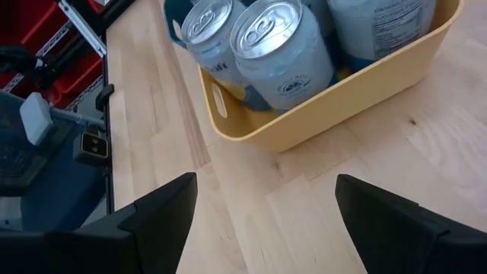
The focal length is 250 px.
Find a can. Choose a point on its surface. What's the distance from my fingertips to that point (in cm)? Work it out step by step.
Where the fingertips would meet: pixel (267, 180), depth ≈ 10.9 cm
Can: pixel (284, 65), depth ≈ 16.2 cm
Forward = object depth - fingertip depth = 16.2 - 10.9 = 5.3 cm
Right of the fingertips ≈ 1.6 cm
Down from the fingertips ≈ -6.7 cm
Distance = sqrt(forward^2 + right^2 + down^2) = sqrt(5.3^2 + 1.6^2 + (-6.7)^2) = 8.7 cm
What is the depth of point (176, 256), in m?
0.08
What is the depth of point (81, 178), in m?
1.06
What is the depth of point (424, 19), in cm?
16.0
